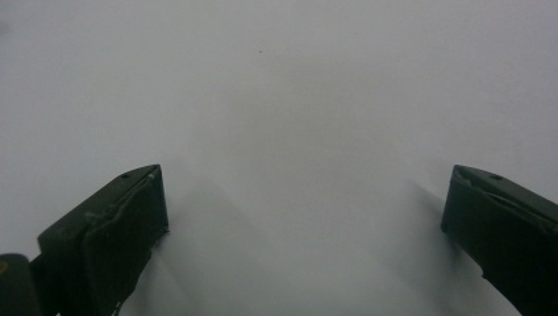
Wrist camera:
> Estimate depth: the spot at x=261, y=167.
Approx. 4.9 inches
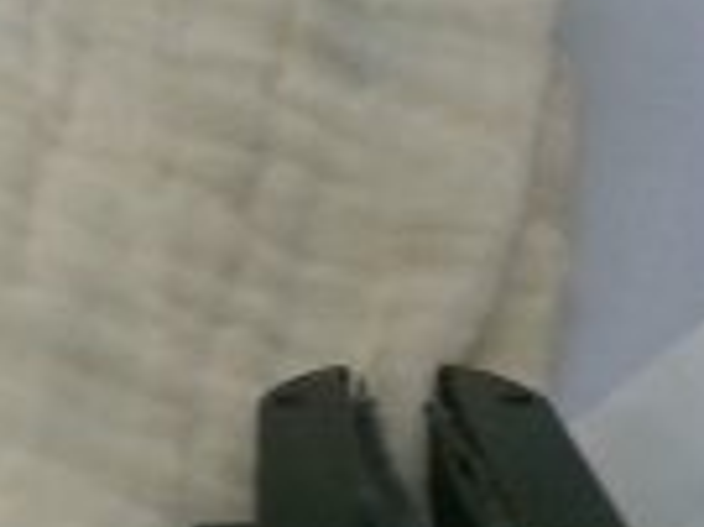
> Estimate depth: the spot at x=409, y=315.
Approx. 4.2 inches
